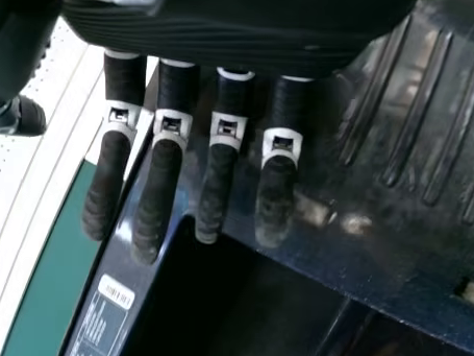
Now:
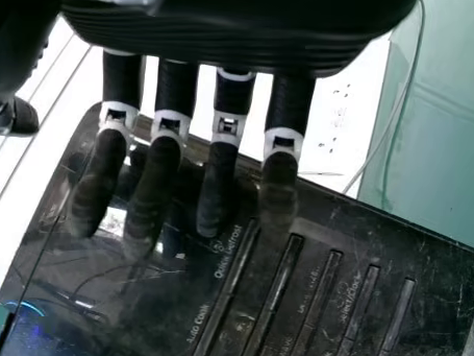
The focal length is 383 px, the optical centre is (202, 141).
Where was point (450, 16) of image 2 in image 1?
out of view
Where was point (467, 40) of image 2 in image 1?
out of view
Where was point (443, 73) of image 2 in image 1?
out of view
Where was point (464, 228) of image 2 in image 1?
out of view
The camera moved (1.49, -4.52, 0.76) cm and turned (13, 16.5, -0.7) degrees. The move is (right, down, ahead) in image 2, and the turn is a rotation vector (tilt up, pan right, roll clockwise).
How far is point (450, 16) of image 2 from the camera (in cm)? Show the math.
Same point in image 1: out of view, so can't triangulate
Depth ≈ 49.1 cm
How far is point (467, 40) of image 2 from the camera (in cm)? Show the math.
Same point in image 1: out of view, so can't triangulate
Depth ≈ 47.4 cm
